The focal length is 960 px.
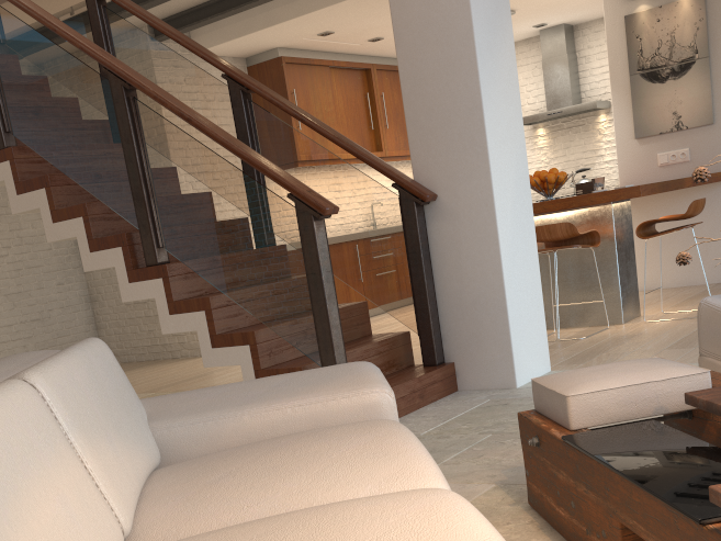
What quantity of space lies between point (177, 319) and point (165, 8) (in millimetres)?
4623

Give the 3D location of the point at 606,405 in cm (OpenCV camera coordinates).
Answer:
(66, 36, 258)

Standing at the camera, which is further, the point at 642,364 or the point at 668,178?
the point at 668,178

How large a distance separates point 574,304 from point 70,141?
3545mm

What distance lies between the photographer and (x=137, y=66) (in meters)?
6.12

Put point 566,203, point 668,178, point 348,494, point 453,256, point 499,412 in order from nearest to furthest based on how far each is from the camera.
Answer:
1. point 348,494
2. point 499,412
3. point 453,256
4. point 566,203
5. point 668,178

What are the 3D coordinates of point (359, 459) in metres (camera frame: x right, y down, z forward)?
(0.00, 0.41, 2.08)

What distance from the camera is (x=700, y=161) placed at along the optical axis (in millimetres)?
8496

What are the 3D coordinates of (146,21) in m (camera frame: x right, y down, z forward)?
(-1.26, -1.43, 5.96)

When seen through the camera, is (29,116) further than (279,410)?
Yes

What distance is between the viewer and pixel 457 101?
502 centimetres

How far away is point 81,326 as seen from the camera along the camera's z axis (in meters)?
9.97

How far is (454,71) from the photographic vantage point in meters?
5.01

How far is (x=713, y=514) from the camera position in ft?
5.60

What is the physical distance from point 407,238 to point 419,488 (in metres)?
3.37

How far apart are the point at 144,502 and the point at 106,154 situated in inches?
130

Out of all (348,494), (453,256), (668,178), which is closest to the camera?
(348,494)

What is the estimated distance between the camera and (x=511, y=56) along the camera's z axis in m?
5.27

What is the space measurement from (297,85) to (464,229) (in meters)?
5.55

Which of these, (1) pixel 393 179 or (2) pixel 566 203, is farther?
(2) pixel 566 203

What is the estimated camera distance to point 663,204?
342 inches

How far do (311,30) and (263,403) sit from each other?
7309 millimetres

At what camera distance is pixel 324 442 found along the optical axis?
2.26 m
